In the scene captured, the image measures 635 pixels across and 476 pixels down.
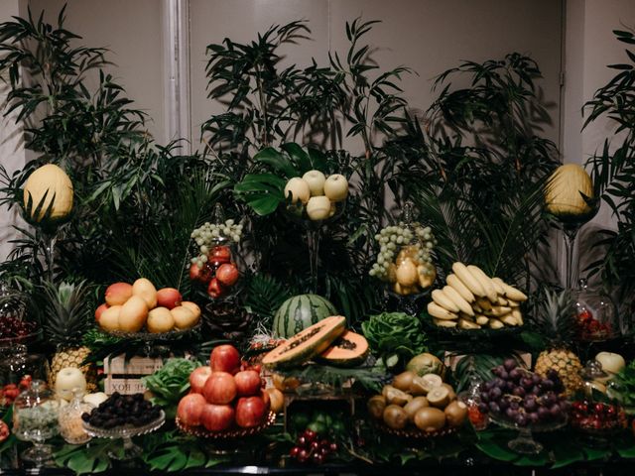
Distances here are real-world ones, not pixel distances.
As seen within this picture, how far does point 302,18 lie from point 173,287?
1.80 metres

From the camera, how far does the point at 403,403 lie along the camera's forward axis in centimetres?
230

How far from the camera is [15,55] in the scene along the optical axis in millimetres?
3545

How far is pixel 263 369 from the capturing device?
8.86 ft

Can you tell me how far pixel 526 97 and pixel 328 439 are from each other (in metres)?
2.66

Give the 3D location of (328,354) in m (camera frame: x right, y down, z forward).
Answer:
(0.04, 0.42, 2.38)

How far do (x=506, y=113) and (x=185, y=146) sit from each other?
77.0 inches

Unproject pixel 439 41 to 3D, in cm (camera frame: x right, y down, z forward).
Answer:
(74, -120, 405)

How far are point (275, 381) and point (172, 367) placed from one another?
41 centimetres

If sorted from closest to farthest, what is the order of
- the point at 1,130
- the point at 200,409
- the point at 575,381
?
the point at 200,409 → the point at 575,381 → the point at 1,130

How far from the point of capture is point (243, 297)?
3416 millimetres

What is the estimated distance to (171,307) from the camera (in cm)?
292

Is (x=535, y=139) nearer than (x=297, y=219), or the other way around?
(x=297, y=219)

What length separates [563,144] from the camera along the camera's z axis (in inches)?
163

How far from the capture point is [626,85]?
3537 mm

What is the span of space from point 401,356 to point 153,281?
4.50ft

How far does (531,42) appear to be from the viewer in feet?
13.4

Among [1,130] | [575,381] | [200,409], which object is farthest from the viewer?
[1,130]

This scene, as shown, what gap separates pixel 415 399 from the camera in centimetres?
229

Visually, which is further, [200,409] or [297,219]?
[297,219]

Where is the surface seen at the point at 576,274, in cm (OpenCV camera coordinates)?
(148, 21, 379)

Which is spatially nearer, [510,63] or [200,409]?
[200,409]

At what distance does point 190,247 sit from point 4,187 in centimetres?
117
